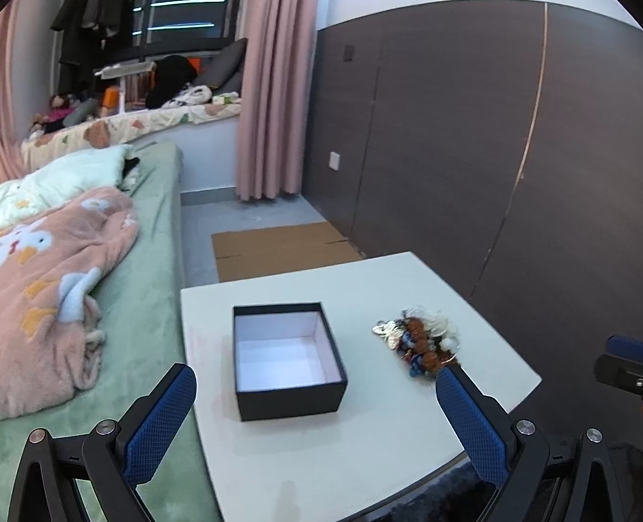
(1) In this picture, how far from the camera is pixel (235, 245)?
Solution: around 1371 millimetres
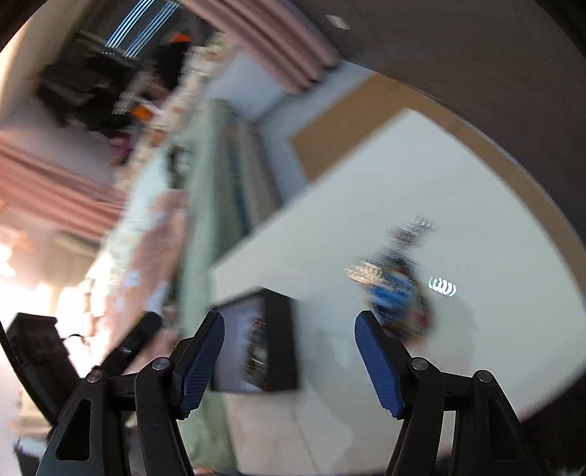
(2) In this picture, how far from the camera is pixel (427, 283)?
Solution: around 192 millimetres
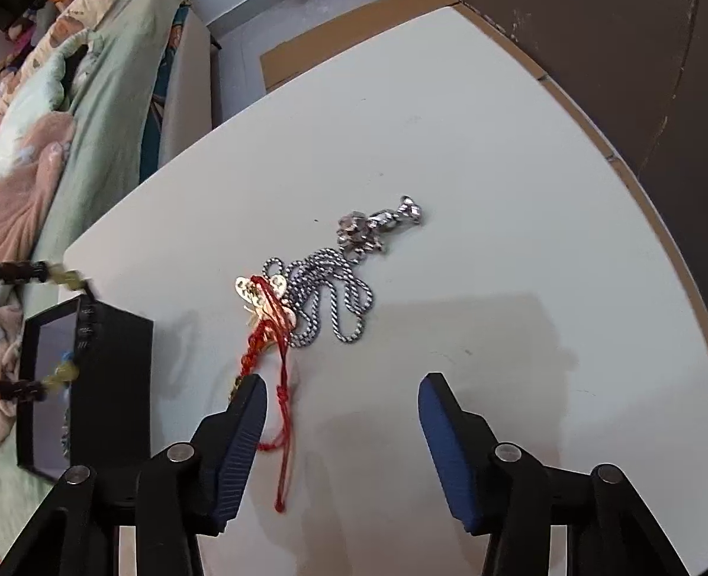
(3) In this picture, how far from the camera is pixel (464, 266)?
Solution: around 151 millimetres
